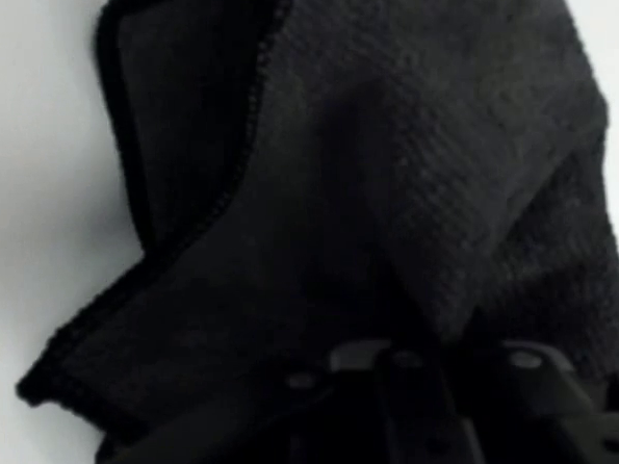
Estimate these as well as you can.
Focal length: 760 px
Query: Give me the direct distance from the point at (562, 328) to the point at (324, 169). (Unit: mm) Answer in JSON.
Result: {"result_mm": 55}
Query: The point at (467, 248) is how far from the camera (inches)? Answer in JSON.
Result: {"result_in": 5.4}
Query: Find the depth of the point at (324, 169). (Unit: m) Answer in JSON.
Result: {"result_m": 0.151}
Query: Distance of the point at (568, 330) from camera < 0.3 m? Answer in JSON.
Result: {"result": true}
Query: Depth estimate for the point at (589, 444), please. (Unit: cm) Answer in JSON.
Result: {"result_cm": 9.9}
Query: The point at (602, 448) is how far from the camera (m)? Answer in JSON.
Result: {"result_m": 0.098}
